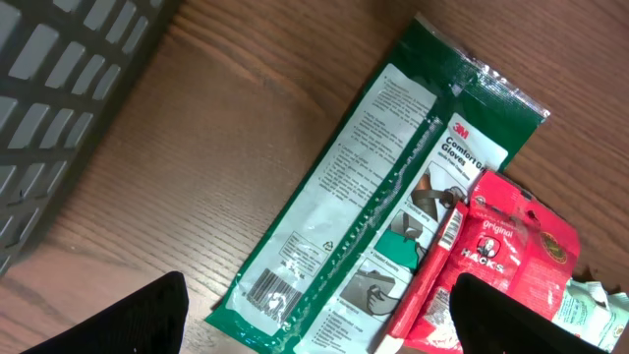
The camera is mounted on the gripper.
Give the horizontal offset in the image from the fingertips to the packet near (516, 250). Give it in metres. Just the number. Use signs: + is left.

-0.158

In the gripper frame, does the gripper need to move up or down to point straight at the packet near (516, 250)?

down

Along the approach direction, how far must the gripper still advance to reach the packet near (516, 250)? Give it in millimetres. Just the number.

129

